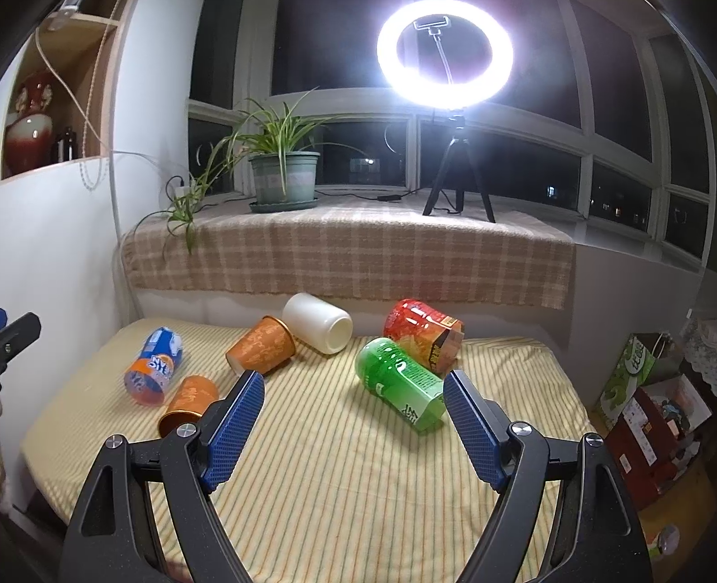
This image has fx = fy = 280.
Q1. how far away is the point at x=517, y=399 from the point at x=462, y=452
(in centimeters) Roughly is fine. Write numbers in words.
A1. Twelve centimetres

Q2. Judge whether the point at x=469, y=163 lies more than 76 centimetres away from the camera. Return a boolean.
A2. False

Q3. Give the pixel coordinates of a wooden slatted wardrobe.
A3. Not in the image

Q4. What is the depth value of the red cup near x=423, y=333? (in centimeters) Roughly is fine. Write numbers in words.
A4. Thirty-six centimetres

